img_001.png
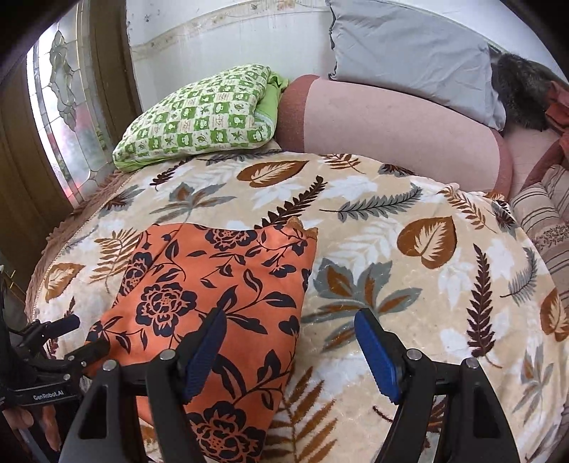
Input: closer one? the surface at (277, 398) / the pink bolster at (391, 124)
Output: the surface at (277, 398)
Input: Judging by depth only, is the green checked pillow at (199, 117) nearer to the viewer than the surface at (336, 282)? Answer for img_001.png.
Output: no
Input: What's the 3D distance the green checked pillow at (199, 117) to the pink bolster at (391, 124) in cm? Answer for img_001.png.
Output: ~51.2 centimeters
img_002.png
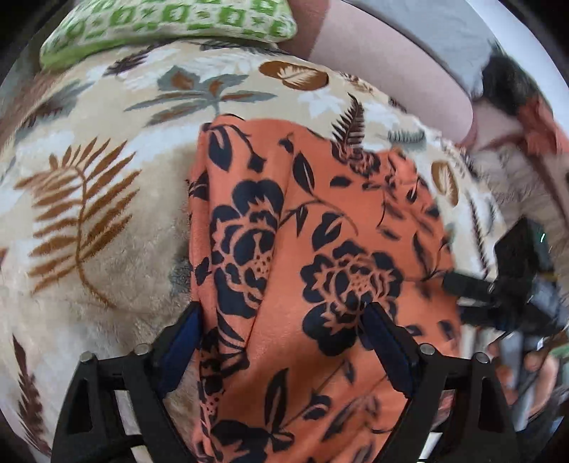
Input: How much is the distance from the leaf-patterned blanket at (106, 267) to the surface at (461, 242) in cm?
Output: ~47.5 centimeters
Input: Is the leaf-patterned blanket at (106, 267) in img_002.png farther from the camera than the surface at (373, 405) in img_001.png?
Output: no
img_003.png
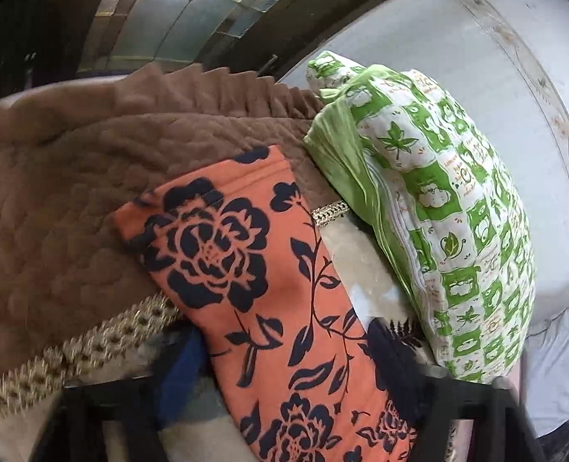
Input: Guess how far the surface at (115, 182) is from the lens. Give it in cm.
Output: ~9.9 centimeters
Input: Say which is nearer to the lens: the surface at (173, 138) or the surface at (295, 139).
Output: the surface at (173, 138)
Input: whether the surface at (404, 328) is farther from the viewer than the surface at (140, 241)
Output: yes
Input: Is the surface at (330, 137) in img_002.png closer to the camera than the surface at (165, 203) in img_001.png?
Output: yes
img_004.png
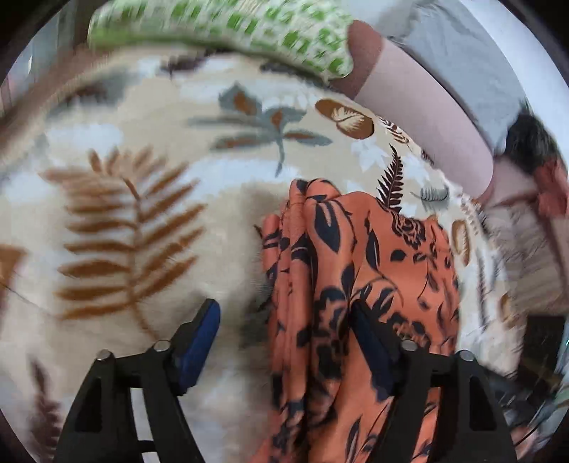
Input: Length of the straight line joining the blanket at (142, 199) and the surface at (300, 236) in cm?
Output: ~11.9 centimeters
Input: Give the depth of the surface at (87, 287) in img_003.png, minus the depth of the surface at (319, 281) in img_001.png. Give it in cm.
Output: -21.5 centimeters
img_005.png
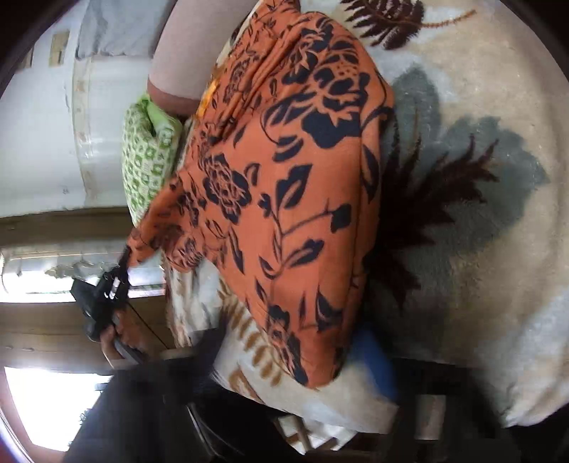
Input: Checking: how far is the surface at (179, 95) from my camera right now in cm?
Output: ~51.1 centimeters
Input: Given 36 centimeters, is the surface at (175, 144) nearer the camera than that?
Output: no
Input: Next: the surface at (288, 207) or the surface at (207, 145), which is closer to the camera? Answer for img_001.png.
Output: the surface at (288, 207)
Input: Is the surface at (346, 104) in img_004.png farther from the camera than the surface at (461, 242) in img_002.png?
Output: yes
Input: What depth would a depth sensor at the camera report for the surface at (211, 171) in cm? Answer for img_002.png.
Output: ~9.7 centimeters
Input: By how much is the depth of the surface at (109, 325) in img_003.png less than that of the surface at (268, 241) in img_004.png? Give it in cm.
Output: 7.6 centimeters
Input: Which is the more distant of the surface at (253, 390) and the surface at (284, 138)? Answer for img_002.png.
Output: the surface at (284, 138)
